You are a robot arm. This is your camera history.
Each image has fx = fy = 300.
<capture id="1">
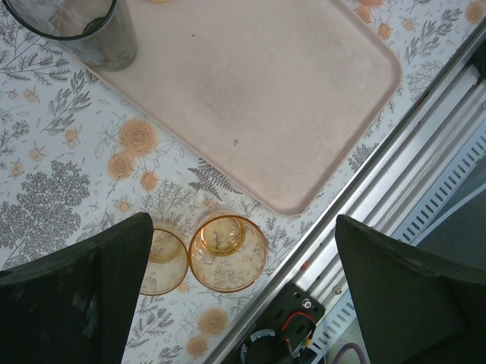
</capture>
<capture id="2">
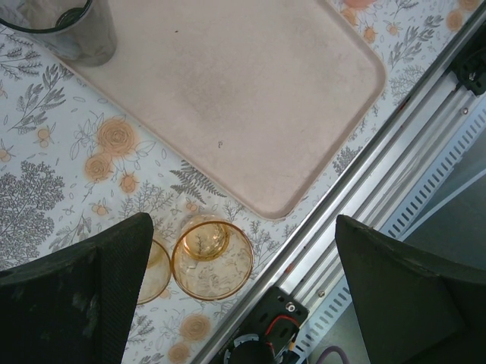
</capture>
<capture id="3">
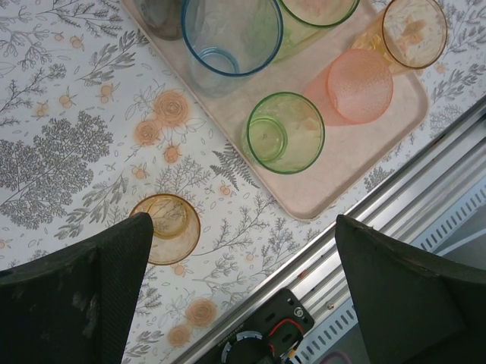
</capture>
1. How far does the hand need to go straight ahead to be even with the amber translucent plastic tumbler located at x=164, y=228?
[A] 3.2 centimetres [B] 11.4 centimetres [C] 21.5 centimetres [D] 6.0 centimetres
[B] 11.4 centimetres
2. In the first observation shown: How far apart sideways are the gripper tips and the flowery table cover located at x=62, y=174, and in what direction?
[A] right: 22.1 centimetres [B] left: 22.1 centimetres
[B] left: 22.1 centimetres
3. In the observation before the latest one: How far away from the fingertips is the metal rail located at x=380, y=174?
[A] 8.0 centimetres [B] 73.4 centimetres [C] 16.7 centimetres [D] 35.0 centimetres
[D] 35.0 centimetres
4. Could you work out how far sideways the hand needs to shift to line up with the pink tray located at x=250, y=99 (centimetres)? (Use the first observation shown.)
Right: 1.0 centimetres
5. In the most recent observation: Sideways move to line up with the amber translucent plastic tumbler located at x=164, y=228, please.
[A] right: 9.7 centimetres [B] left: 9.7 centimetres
[B] left: 9.7 centimetres
